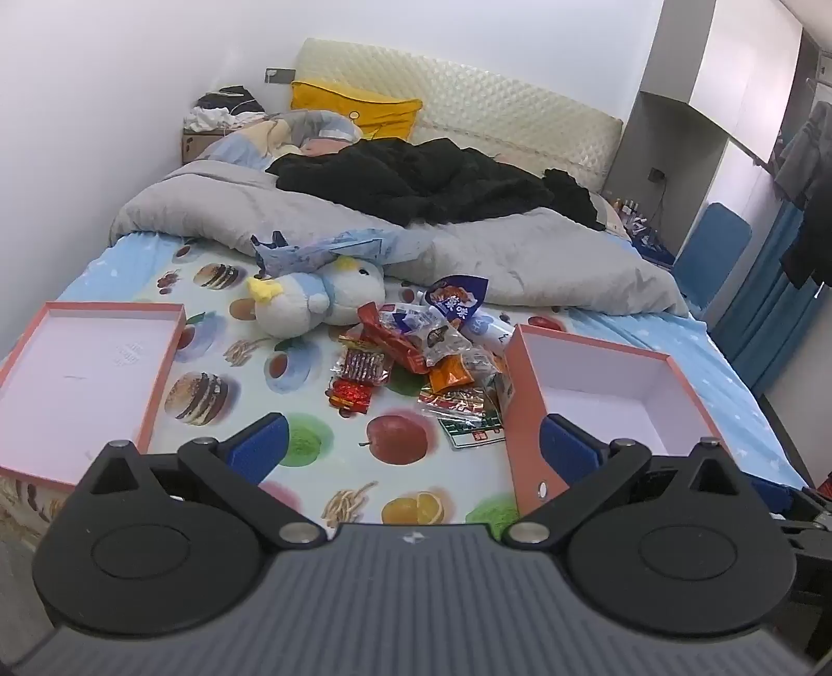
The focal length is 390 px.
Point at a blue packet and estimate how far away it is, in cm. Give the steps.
Location: (457, 297)
Edges: (441, 312), (473, 276)
Span in the image = √((473 - 441)² + (312 - 276)²) = 48 px
True span ≈ 8.7 cm
Depth = focal length × true span / span in the image = 390 × 8.7 / 48 = 70.7 cm
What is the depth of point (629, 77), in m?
1.651
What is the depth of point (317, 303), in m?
0.572
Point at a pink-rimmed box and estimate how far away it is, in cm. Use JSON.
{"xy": [616, 390], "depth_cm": 67.2}
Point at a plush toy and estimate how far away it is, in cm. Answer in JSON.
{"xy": [290, 303], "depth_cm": 55.6}
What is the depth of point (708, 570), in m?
0.039
